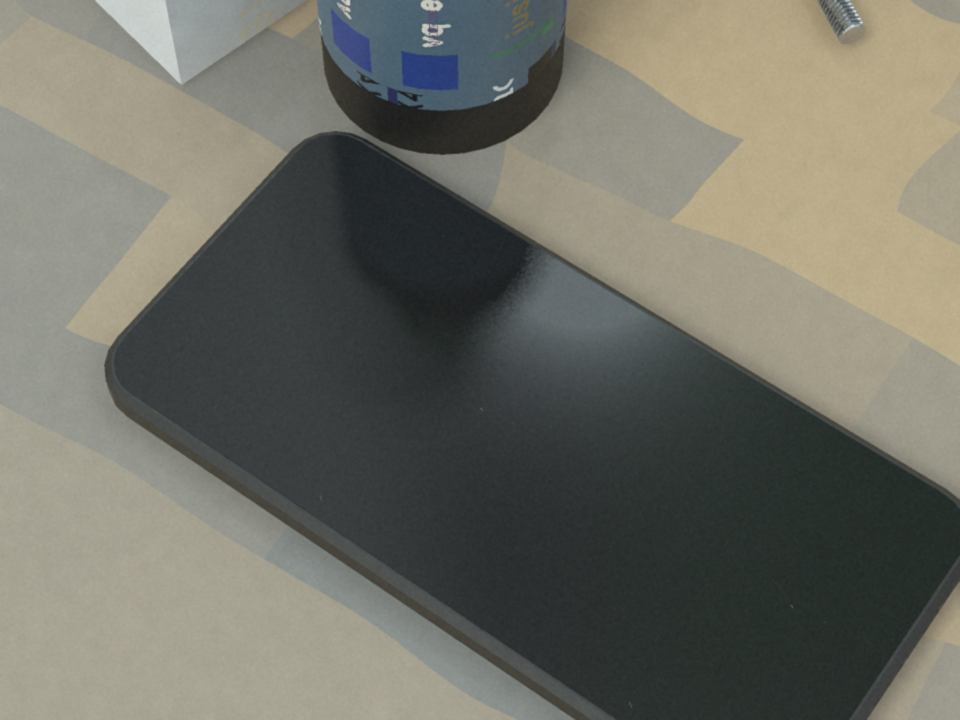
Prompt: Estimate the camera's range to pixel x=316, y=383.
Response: 401 millimeters

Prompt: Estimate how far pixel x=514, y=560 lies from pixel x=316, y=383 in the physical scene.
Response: 51 millimeters

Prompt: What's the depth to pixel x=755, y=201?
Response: 431 millimeters

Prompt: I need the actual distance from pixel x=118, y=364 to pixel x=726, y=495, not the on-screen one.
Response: 114 millimeters

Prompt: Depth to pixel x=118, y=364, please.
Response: 403 millimeters

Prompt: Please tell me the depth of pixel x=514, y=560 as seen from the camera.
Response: 383 millimeters

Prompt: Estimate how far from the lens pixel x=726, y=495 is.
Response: 389 millimeters

